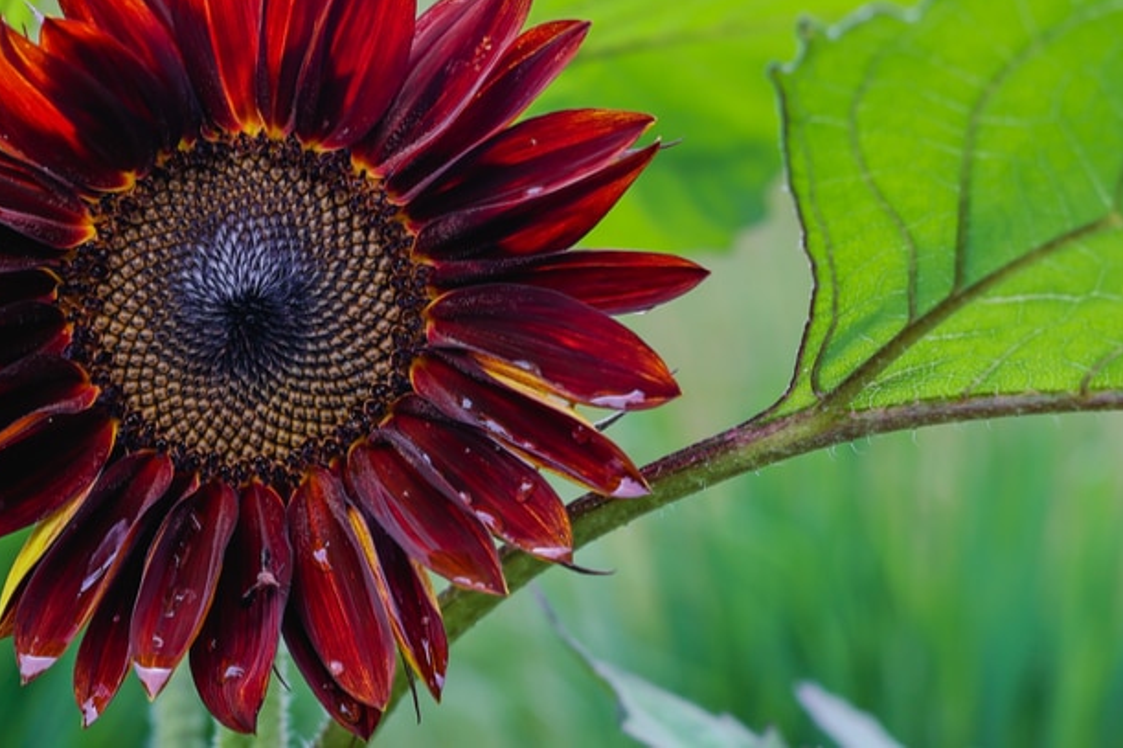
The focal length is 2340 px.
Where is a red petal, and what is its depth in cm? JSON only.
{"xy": [589, 276], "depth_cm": 31.5}
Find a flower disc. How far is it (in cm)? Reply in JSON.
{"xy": [247, 309], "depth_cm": 33.2}
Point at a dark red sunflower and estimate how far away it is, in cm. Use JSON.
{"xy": [241, 304], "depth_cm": 33.2}
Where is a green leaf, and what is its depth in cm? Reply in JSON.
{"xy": [697, 63], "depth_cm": 42.9}
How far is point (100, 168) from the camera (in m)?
0.33
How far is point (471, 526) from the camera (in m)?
0.32
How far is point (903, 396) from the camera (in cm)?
32.9
